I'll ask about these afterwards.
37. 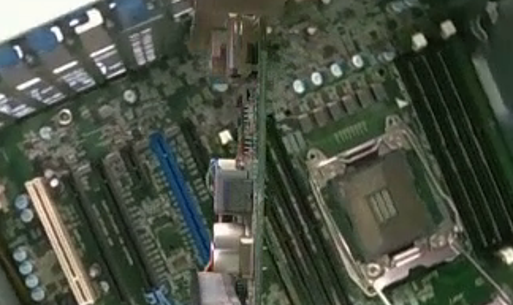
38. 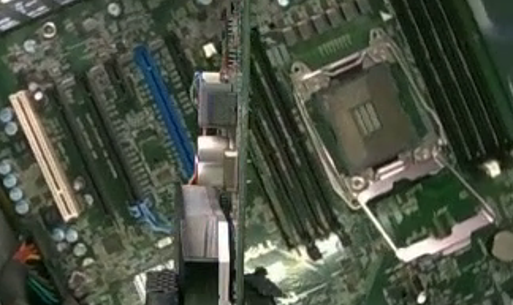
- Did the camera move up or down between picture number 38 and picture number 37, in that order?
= up
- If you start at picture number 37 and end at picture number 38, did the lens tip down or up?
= down
